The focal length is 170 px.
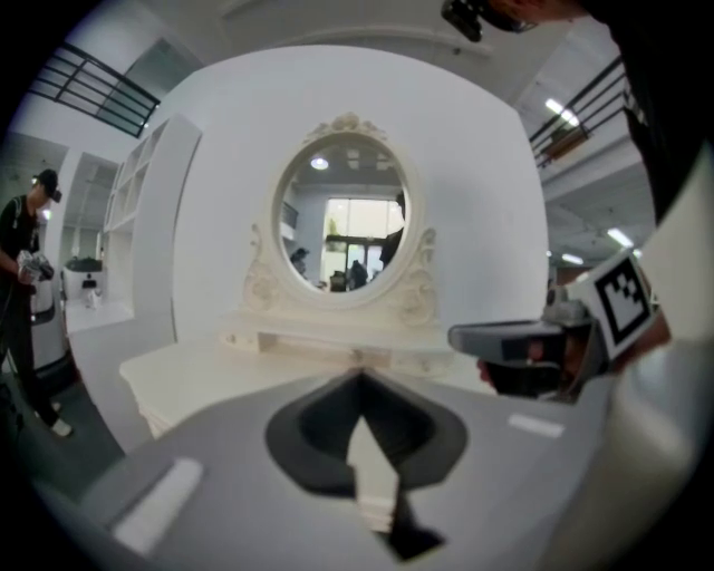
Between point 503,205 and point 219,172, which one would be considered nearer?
point 503,205

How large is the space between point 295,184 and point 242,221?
24.7 centimetres

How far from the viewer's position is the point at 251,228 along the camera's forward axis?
20.35 inches

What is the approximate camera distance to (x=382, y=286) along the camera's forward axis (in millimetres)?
486

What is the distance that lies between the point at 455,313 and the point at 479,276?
15.4cm

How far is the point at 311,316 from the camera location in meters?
0.529

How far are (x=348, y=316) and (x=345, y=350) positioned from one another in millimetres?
113

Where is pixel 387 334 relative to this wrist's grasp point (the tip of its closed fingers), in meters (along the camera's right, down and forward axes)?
(0.077, 0.087, 0.356)

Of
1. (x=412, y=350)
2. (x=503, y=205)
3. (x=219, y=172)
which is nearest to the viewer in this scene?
(x=412, y=350)

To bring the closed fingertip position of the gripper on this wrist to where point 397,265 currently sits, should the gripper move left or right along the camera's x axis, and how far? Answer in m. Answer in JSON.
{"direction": "right", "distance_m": 0.107}

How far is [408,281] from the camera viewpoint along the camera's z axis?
0.489 metres

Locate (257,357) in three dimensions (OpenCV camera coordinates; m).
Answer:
(-0.284, 0.204, 0.412)

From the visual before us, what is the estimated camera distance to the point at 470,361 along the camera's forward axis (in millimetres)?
451

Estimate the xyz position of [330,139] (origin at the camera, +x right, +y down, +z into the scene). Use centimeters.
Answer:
(-9.8, -52.6, 49.2)

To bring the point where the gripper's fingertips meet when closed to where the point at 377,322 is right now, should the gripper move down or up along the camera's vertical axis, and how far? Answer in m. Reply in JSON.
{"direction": "down", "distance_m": 0.063}

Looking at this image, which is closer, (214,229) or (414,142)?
(414,142)

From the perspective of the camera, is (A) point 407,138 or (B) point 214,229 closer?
(A) point 407,138

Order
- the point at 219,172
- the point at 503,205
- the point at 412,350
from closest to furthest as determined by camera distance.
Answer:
the point at 412,350, the point at 503,205, the point at 219,172

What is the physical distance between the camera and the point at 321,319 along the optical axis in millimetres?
526

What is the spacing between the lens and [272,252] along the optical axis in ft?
1.682

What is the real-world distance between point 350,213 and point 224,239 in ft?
1.722

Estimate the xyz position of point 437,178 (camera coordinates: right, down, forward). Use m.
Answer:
(0.273, -0.364, 0.488)

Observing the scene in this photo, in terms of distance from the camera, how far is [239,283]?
556 millimetres

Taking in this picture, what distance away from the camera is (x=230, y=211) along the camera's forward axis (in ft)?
1.856

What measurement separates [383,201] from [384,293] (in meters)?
0.304

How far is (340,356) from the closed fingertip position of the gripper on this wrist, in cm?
41.3

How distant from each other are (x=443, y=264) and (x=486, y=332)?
42.7 cm
